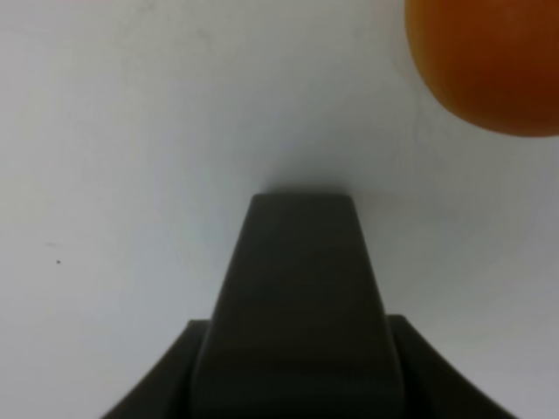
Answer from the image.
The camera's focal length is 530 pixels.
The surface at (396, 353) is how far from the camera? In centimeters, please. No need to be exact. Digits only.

9

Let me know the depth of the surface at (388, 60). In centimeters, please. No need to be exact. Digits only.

16

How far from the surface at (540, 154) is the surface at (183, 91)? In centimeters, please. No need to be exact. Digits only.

11

